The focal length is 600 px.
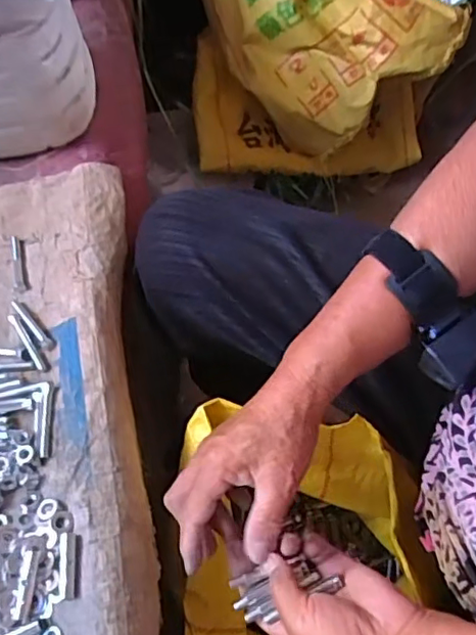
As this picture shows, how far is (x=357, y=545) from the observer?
635 mm

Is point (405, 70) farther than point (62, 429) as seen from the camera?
Yes

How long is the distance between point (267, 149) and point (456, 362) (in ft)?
2.155

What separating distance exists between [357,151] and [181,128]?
0.306m

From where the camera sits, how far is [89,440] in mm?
437

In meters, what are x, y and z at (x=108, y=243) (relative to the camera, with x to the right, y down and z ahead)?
(-0.114, -0.062, 0.540)

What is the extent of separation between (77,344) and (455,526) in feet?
1.040

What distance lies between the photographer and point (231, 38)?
0.918 metres

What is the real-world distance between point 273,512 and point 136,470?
0.123 meters

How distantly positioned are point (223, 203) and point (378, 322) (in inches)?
7.03

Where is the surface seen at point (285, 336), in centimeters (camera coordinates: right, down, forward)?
(3.9, 1.8, 48.6)

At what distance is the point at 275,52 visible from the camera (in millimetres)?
919

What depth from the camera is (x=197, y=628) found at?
17.73 inches

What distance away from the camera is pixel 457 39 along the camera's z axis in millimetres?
857

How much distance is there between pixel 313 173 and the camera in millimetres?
1006

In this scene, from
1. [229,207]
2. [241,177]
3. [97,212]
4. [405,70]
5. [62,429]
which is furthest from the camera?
[241,177]

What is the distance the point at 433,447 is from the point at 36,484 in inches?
11.73

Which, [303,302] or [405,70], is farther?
[405,70]

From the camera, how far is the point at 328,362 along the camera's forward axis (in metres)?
0.389

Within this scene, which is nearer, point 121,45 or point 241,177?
point 121,45

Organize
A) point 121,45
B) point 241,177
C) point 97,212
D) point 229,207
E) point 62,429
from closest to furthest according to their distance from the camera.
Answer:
point 62,429
point 229,207
point 97,212
point 121,45
point 241,177

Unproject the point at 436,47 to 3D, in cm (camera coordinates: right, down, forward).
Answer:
(27.2, -36.2, 84.2)

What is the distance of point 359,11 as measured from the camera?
0.824 meters
